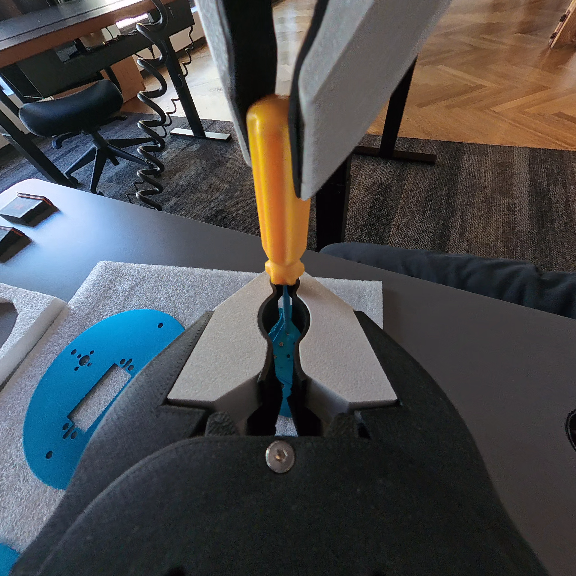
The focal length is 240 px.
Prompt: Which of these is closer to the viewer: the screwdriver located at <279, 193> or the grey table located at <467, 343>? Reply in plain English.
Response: Of the screwdriver located at <279, 193> and the grey table located at <467, 343>, the lower depth value goes to the screwdriver.

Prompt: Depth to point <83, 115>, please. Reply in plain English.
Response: Point <83, 115> sits 1298 millimeters from the camera.

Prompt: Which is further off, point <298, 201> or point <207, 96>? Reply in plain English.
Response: Seen from the camera, of point <298, 201> and point <207, 96> the further one is point <207, 96>.

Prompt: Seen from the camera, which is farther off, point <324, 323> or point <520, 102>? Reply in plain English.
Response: Of the two, point <324, 323> and point <520, 102>, the farther is point <520, 102>.

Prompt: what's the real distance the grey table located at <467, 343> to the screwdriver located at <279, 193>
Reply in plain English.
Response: distance from the grey table located at <467, 343> to the screwdriver located at <279, 193> is roughly 172 millimeters

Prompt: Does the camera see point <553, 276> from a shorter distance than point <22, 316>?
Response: no

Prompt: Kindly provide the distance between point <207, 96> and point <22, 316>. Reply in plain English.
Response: The direct distance between point <207, 96> and point <22, 316> works out to 2955 millimeters.

